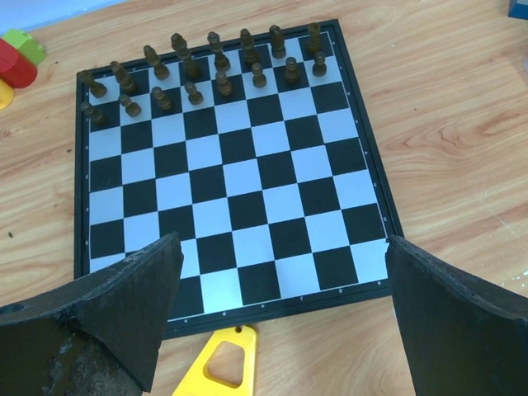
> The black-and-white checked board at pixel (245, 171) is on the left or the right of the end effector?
left
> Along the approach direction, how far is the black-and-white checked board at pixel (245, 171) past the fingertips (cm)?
17.1
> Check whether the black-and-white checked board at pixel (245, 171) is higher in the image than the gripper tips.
yes
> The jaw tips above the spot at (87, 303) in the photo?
yes
